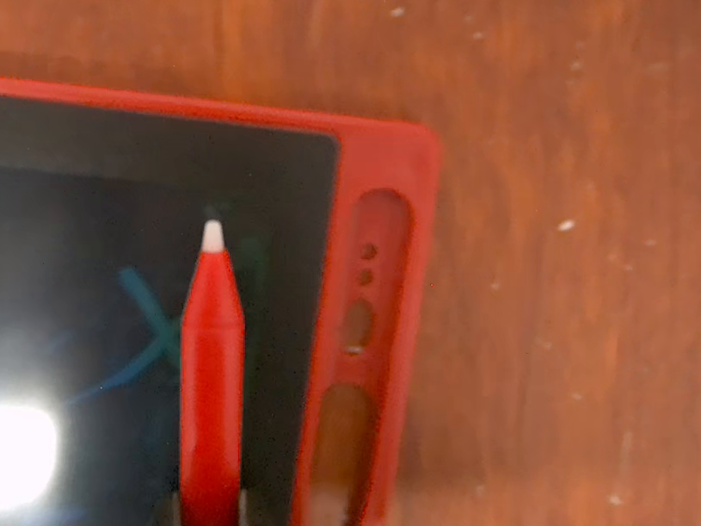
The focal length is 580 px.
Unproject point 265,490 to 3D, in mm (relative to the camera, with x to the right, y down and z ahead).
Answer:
(-15, 35, 99)

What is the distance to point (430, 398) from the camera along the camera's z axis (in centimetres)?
10.3

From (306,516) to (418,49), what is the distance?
0.241ft

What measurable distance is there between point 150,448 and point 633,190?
0.09 metres

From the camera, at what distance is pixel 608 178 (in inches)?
3.95

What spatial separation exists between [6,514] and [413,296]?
0.243ft

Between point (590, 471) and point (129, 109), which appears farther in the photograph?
point (590, 471)

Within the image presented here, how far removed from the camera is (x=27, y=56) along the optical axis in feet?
0.24

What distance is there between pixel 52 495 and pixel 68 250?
0.04 m

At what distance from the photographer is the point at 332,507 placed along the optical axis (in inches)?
4.12

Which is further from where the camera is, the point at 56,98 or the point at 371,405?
the point at 371,405

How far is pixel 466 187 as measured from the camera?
95 millimetres

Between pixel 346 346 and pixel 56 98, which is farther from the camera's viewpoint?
pixel 346 346

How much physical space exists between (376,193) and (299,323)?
0.073ft

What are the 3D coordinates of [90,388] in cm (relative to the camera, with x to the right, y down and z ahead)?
(-4.1, 1.9, 8.7)

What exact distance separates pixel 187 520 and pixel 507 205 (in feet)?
0.22

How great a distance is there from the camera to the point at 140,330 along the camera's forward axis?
0.285 ft

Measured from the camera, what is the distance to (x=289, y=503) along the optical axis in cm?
10.0

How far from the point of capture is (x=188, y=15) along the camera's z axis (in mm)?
78

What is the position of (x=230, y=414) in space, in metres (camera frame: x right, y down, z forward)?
(-0.018, 0.021, 0.086)

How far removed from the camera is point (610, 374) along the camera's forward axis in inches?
4.34
